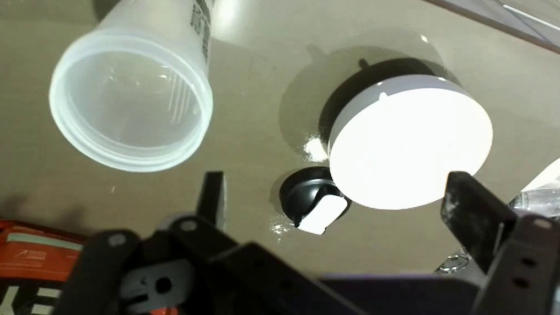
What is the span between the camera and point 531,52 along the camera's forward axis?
1.453ft

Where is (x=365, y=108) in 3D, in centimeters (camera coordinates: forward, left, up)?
(39.0, -8.2, 4.7)

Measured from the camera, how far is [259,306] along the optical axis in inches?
3.27

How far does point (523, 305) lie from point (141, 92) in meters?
0.25

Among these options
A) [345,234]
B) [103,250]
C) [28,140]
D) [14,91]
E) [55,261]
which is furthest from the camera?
[345,234]

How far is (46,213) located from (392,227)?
19.54 inches

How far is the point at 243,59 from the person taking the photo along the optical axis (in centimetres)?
42.3

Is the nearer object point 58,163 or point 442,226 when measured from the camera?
point 58,163

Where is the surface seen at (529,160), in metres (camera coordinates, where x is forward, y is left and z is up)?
(0.544, -0.324, -0.004)

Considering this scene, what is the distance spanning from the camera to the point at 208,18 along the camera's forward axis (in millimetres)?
332

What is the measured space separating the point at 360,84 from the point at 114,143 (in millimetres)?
284

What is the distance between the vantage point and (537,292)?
0.283ft

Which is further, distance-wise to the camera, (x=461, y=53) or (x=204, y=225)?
(x=461, y=53)

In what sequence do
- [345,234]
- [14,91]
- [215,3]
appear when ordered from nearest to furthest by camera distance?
[215,3] → [14,91] → [345,234]

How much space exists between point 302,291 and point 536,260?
0.06 meters

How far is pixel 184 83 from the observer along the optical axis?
0.25 m

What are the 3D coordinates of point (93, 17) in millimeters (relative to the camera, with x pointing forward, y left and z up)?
(384, 182, 137)

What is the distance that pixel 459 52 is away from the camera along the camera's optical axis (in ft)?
1.43

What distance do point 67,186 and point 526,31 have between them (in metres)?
0.58

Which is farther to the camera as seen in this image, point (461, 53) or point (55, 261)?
point (55, 261)

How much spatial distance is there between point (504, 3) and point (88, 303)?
727mm

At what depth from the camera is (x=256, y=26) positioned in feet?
1.32

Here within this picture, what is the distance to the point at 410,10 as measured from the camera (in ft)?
1.32
